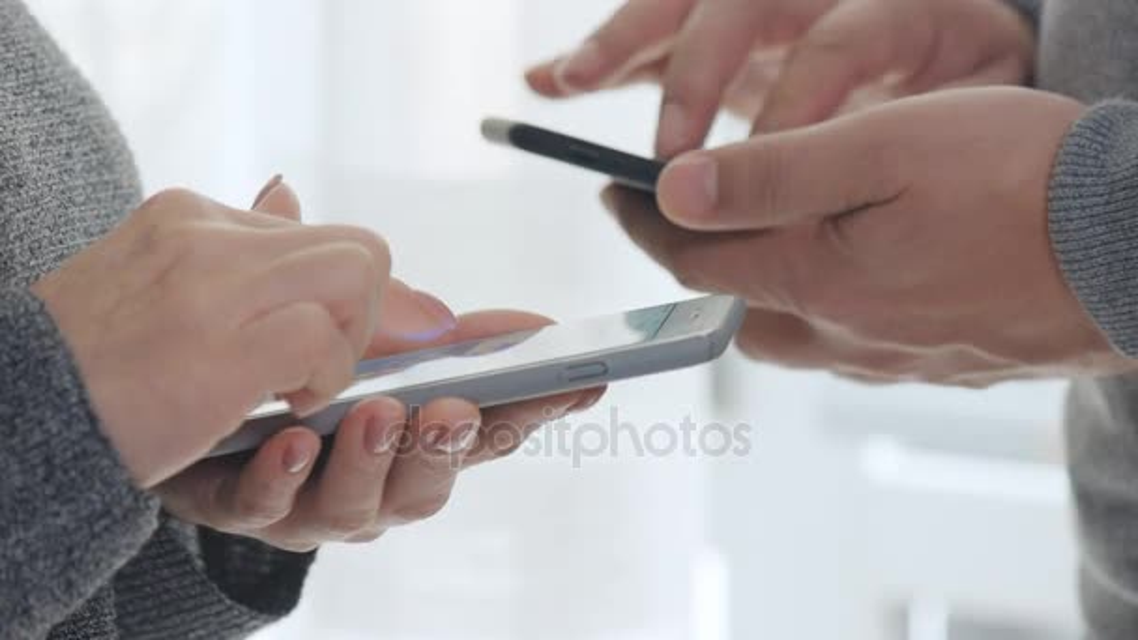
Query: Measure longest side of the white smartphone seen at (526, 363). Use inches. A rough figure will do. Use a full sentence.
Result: In real life, the white smartphone seen at (526, 363) is about 5 inches long.
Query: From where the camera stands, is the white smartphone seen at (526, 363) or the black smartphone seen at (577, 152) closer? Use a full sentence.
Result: Of the white smartphone seen at (526, 363) and the black smartphone seen at (577, 152), the one in front from the camera's view is the white smartphone.
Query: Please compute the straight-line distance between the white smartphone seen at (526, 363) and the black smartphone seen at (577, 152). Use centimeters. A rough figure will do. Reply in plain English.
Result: Straight-line distance, the white smartphone seen at (526, 363) to the black smartphone seen at (577, 152): 13 centimeters.
